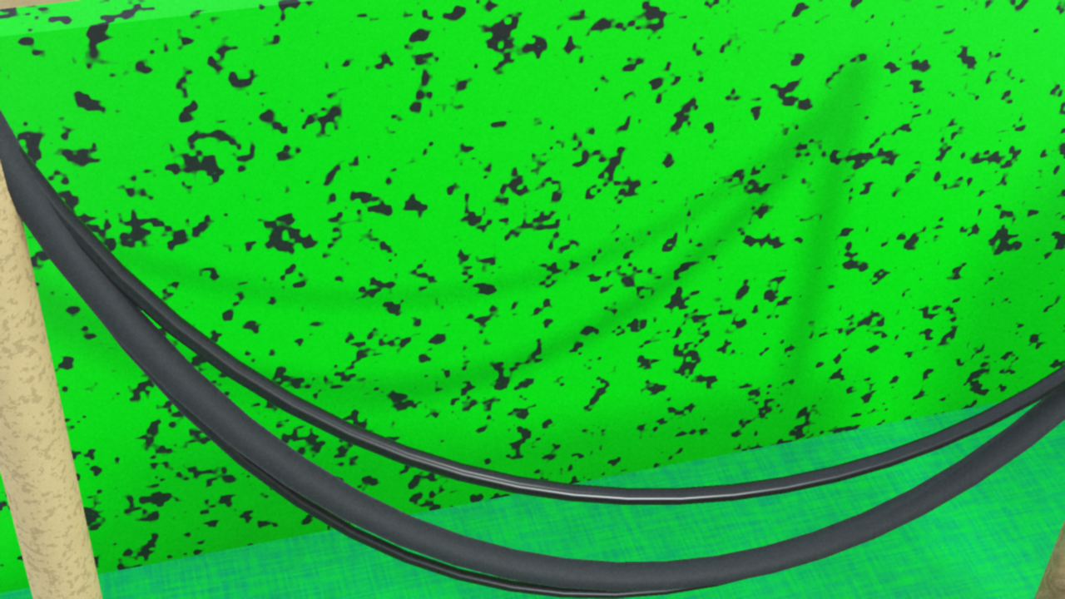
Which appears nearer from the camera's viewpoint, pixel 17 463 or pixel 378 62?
pixel 17 463

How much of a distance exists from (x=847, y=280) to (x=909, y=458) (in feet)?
0.741

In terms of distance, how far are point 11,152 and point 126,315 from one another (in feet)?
0.229

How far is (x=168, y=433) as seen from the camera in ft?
2.603

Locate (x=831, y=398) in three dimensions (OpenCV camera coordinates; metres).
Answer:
(0.167, 0.056, 0.919)

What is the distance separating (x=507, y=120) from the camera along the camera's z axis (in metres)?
0.727

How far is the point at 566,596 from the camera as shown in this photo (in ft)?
2.166

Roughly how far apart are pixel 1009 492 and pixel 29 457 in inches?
22.57

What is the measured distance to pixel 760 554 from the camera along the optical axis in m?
0.671

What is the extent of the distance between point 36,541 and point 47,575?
18mm

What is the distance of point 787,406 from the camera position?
2.995 feet

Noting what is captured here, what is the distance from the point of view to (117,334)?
1.697 ft

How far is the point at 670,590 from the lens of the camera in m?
0.672

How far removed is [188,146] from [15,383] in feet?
0.649

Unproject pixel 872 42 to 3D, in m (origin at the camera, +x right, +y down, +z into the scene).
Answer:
(0.156, -0.119, 0.757)

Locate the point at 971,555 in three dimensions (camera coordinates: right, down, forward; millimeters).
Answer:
(234, 136, 877)

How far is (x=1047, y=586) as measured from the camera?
72.8cm

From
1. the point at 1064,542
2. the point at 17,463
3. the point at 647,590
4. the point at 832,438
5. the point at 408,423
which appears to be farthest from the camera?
the point at 832,438

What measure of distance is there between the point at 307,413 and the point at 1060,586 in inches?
14.16

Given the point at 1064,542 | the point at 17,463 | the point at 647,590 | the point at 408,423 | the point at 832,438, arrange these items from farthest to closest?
the point at 832,438 → the point at 408,423 → the point at 1064,542 → the point at 647,590 → the point at 17,463

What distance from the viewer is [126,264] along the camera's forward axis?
2.361ft

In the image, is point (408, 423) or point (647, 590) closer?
point (647, 590)
